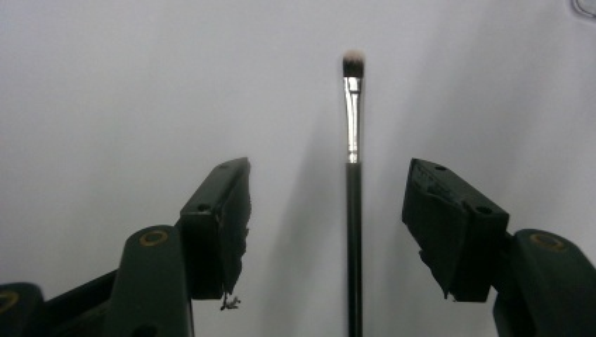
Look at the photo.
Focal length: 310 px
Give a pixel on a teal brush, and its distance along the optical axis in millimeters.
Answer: I don't see any teal brush in this image.
